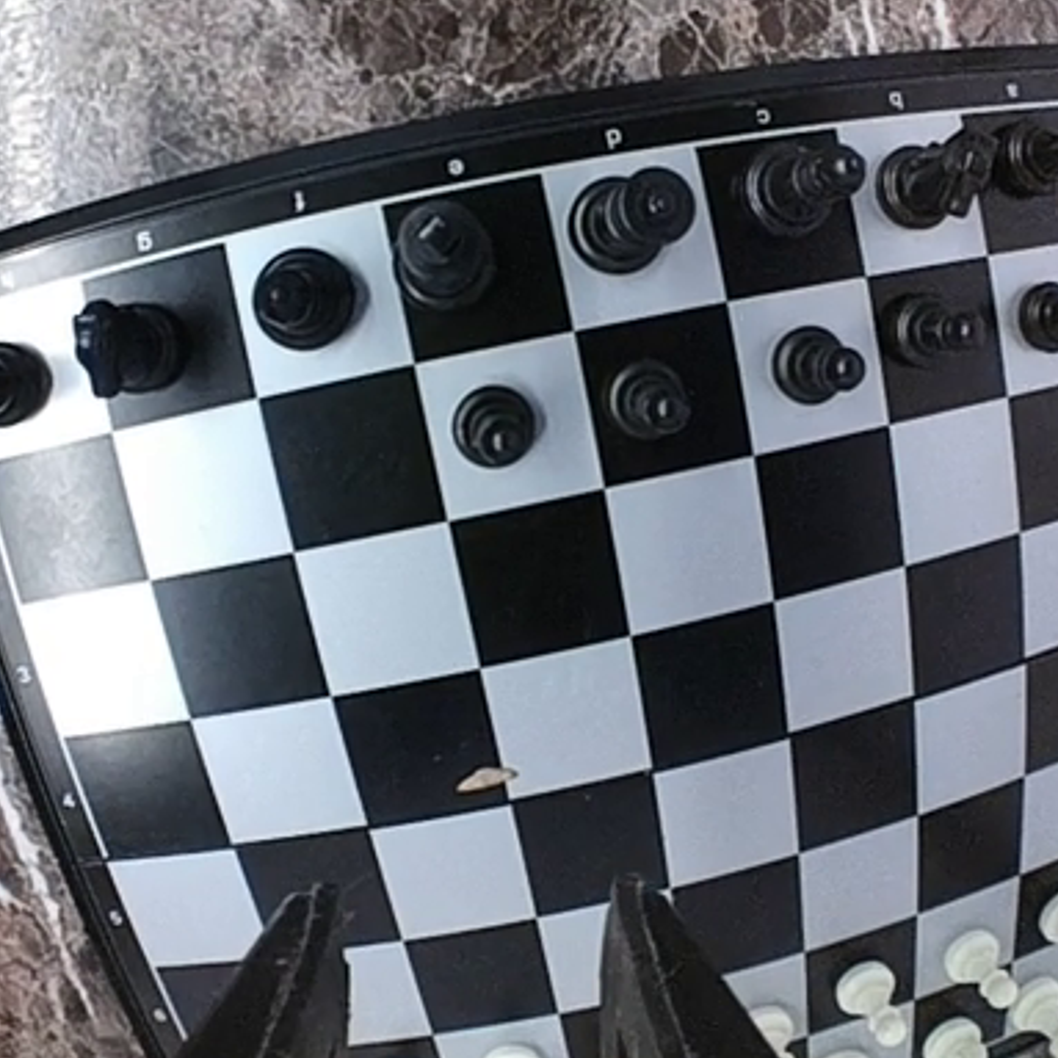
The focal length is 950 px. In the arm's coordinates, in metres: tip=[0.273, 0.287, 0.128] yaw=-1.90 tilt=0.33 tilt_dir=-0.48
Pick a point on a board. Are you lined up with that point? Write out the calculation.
Board: pixel (551, 562)
Going straight down, the gripper lands at: (451, 654)
Error right in the picture ≈ 0.020 m
Error up in the picture ≈ 0.018 m
Picture right, in the arm's axes = (cos(yaw), sin(yaw)) = (cos(-1.90), sin(-1.90)) = (-0.323, -0.946)
Picture up, in the arm's axes = (-sin(yaw), cos(yaw)) = (0.946, -0.323)
Move = error right · picture right + error up · picture up = 0.020 · (-0.323, -0.946) + 0.018 · (0.946, -0.323) = (0.011, -0.025) m
New position = tip + move = (0.273, 0.287) + (0.011, -0.025) = (0.284, 0.262) m
Length of the move = √(0.011² + (-0.025)²) = 0.027 m
Lined up (within 0.02 m)? 0.027 ≥ 0.02, so no
